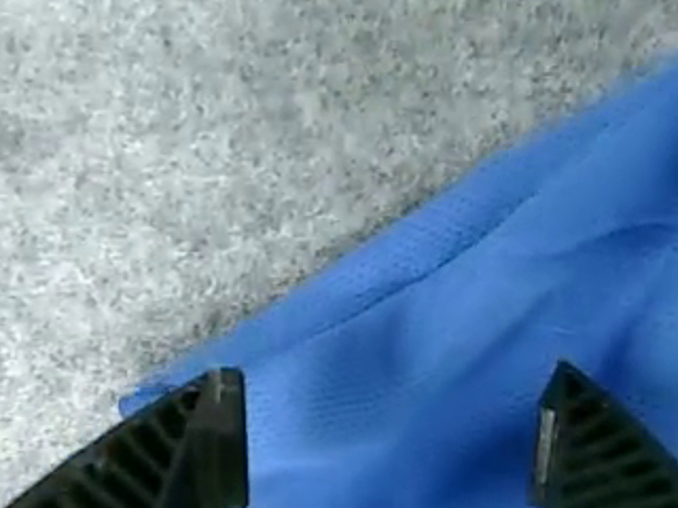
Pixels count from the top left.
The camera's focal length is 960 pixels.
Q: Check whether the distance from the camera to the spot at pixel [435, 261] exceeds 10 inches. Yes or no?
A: no
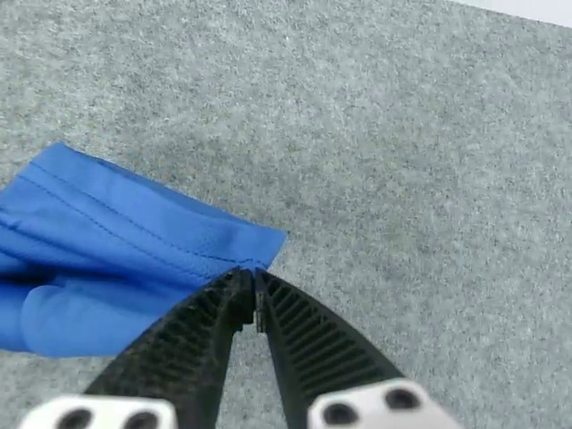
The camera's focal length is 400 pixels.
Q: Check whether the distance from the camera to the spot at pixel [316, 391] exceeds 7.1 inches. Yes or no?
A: no
